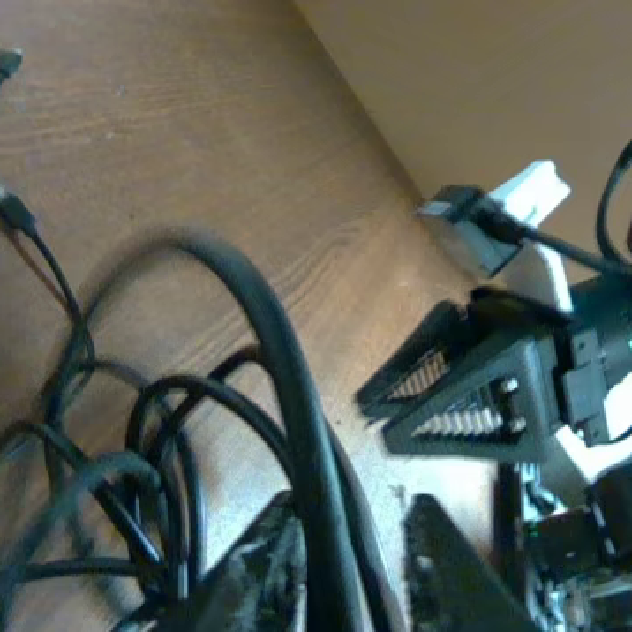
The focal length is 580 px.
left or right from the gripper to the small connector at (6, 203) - Left.
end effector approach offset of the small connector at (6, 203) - 198 millimetres.
